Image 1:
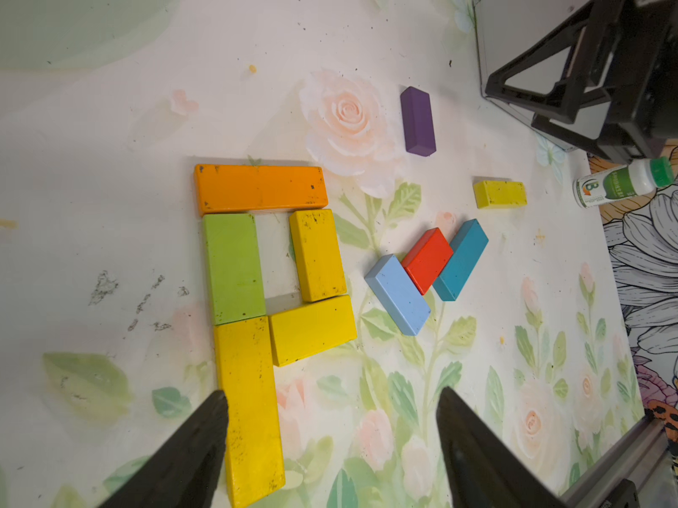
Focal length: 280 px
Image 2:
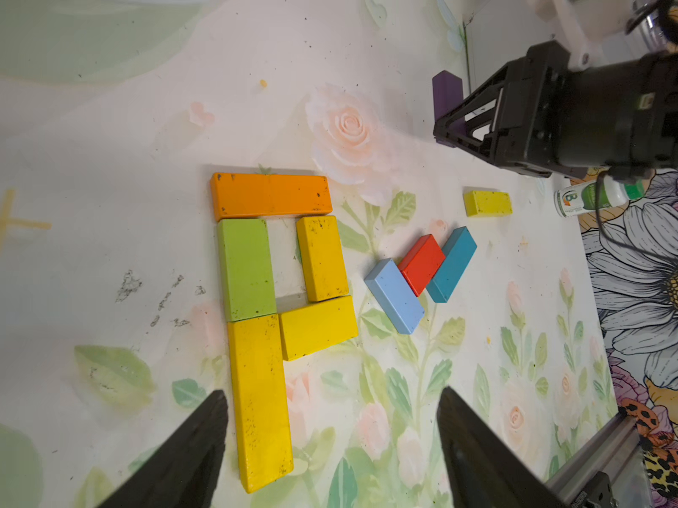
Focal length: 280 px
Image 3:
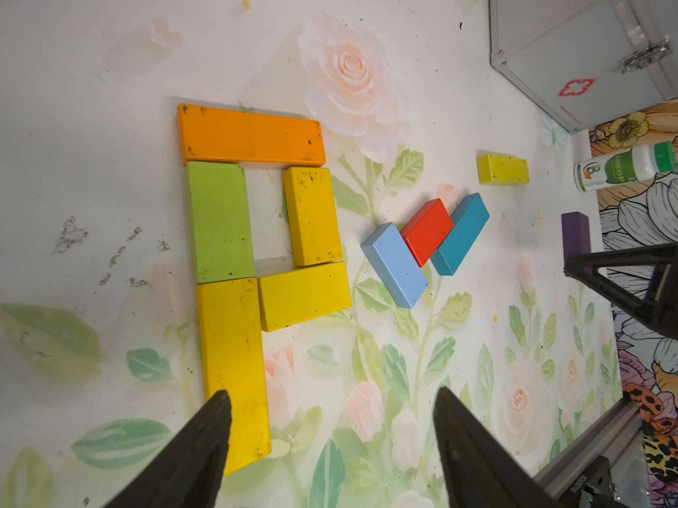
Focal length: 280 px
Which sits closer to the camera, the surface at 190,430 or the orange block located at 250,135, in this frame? The surface at 190,430 is closer.
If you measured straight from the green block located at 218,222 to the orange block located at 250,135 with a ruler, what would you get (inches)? I'd say 2 in.
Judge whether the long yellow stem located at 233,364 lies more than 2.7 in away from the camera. Yes.
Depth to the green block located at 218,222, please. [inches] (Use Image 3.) The camera is 6 in from the green block located at 218,222.
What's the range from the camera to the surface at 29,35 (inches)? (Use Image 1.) Estimated at 6 in.
